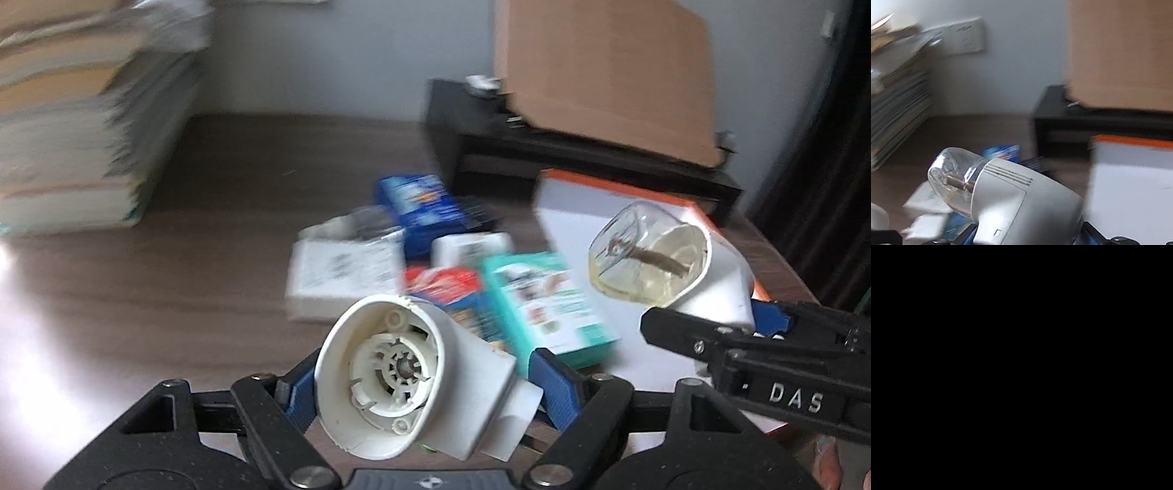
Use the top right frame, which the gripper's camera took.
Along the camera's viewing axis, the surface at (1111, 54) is 16.5 in out.
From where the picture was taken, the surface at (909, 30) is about 22.3 in away.
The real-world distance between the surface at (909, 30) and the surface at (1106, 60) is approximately 18.3 in.
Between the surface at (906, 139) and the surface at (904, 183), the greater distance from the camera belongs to the surface at (906, 139).
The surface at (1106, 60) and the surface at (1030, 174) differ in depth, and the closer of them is the surface at (1030, 174).
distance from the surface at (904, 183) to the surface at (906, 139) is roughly 7.9 in
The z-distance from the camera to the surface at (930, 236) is 9.8 in.
